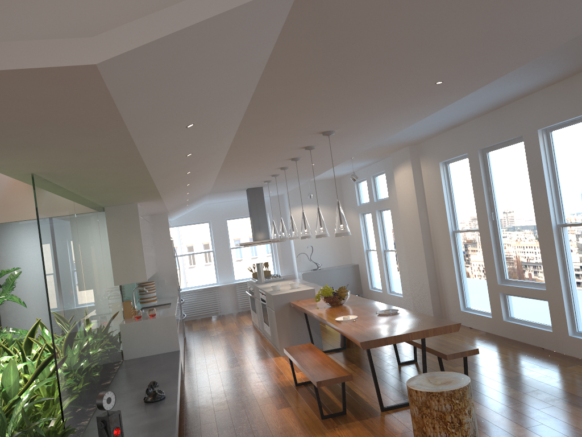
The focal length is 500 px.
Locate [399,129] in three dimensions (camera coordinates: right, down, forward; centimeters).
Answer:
(111, -91, 514)

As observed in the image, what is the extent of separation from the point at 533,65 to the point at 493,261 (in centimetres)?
285

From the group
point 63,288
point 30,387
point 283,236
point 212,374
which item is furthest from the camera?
point 283,236

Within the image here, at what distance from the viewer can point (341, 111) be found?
13.0ft

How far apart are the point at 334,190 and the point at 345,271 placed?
6.13 ft

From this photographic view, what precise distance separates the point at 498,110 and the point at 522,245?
5.16 feet

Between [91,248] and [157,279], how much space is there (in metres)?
3.74

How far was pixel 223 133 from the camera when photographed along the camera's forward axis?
3960 millimetres

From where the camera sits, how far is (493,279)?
6278 millimetres

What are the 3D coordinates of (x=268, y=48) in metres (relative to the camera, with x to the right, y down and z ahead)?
(-0.11, -0.80, 2.38)

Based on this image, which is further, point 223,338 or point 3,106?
point 223,338

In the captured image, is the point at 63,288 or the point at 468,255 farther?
the point at 468,255

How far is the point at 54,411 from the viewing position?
3.94 meters

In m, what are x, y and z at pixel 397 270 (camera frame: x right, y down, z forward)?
(1.97, 0.96, 9.33)

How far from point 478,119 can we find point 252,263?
6.84m

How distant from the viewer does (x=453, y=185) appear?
7137 mm

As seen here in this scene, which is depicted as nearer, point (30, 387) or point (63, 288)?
point (63, 288)

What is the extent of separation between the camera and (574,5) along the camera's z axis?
241 cm

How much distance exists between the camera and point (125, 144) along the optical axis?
9.49 ft

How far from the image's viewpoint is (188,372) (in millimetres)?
6607

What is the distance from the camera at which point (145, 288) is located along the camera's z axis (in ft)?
25.9

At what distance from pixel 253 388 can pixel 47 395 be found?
222 cm

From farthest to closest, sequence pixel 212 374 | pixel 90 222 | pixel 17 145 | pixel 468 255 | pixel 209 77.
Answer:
pixel 468 255
pixel 212 374
pixel 90 222
pixel 17 145
pixel 209 77
